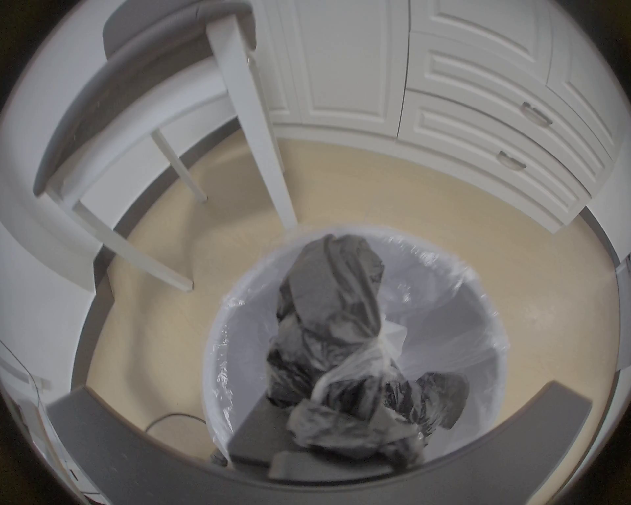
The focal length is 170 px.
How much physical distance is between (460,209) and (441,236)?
154 millimetres

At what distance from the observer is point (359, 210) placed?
46.3 cm

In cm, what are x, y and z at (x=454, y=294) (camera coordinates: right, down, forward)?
(11.5, 3.4, 11.5)

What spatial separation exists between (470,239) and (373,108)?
0.514m

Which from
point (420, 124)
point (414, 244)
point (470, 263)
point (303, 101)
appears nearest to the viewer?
point (414, 244)

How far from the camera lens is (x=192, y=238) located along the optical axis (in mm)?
496

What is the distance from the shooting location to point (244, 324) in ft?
0.404

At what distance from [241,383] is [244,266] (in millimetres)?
337

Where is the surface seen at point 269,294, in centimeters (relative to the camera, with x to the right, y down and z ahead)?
(-3.7, 3.4, 13.5)

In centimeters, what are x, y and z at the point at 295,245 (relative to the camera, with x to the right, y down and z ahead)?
(-1.6, -0.6, 13.8)

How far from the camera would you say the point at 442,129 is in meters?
0.388

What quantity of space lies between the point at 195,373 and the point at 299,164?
73.4 cm

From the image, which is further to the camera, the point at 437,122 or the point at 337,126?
the point at 337,126

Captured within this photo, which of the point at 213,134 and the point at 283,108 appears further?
the point at 213,134

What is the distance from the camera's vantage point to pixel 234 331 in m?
0.117

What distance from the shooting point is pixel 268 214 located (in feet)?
1.619

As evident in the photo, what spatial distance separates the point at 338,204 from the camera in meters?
0.481

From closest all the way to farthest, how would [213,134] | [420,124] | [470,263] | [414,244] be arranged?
1. [414,244]
2. [470,263]
3. [420,124]
4. [213,134]

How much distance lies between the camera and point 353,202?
0.481 meters

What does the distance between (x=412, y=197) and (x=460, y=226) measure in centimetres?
16.7

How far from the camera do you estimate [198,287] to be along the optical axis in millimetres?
404

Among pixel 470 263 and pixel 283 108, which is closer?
pixel 470 263
